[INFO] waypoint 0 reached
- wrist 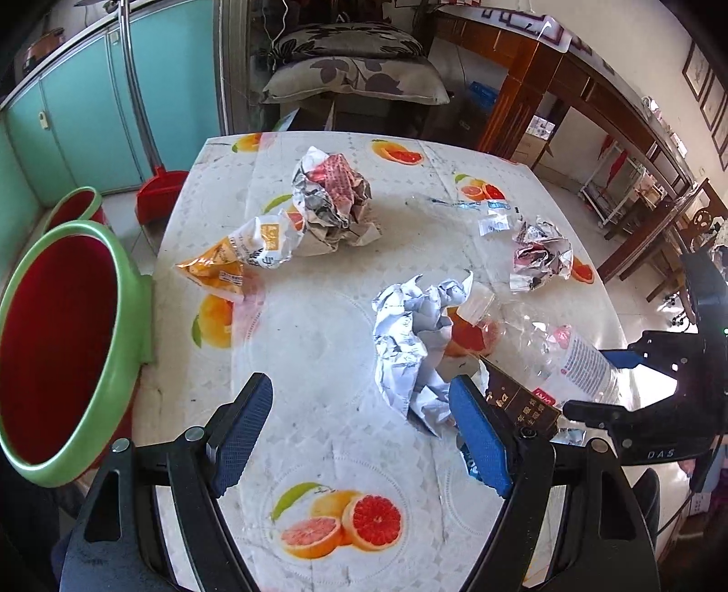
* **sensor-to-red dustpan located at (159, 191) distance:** 62 centimetres
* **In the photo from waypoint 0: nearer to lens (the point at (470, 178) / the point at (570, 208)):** the point at (470, 178)
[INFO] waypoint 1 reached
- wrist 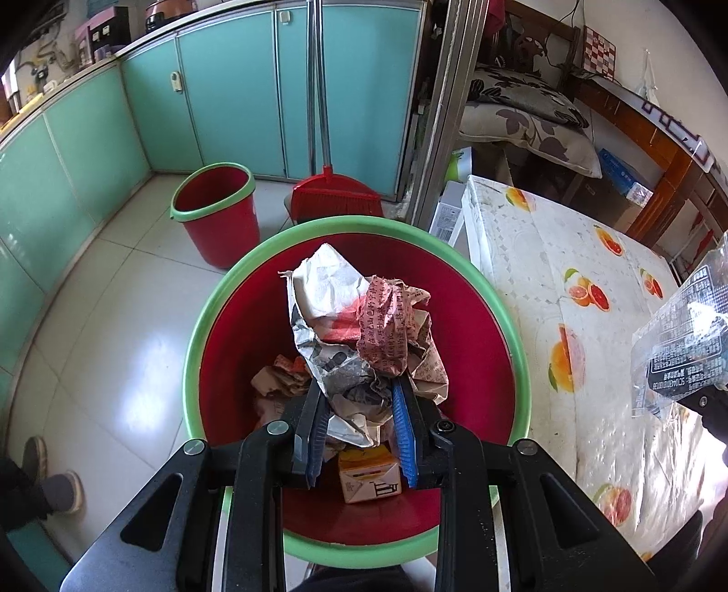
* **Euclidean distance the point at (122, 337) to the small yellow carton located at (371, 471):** 84 centimetres
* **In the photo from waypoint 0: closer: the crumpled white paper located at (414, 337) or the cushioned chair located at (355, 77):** the crumpled white paper
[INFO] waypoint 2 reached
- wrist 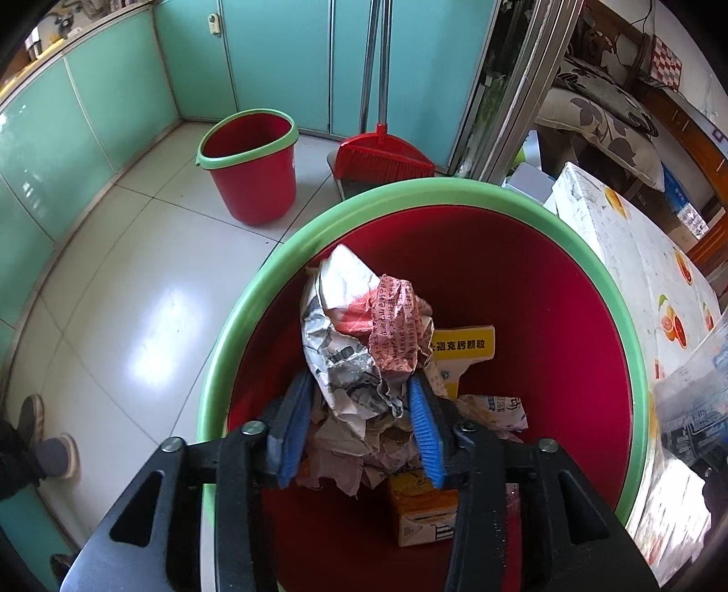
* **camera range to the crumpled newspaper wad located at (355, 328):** 10 centimetres
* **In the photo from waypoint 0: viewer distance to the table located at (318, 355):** 18 centimetres
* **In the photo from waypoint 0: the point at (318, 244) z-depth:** 21 centimetres
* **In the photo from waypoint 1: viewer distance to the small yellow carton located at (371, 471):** 22 centimetres
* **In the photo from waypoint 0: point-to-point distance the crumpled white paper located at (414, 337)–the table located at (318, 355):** 7 centimetres
